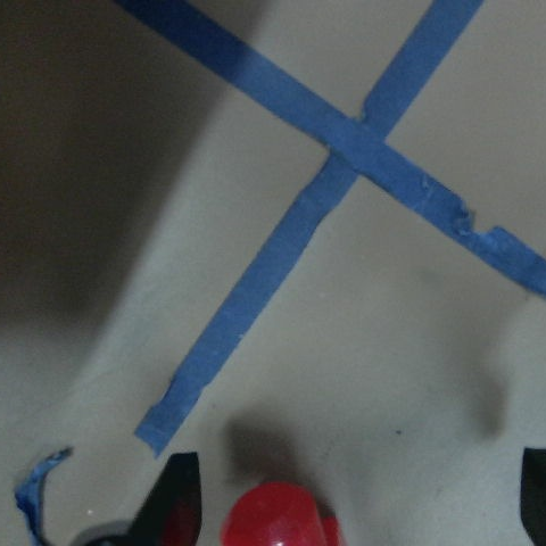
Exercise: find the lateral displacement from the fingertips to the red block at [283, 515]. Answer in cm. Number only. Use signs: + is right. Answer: -2.1
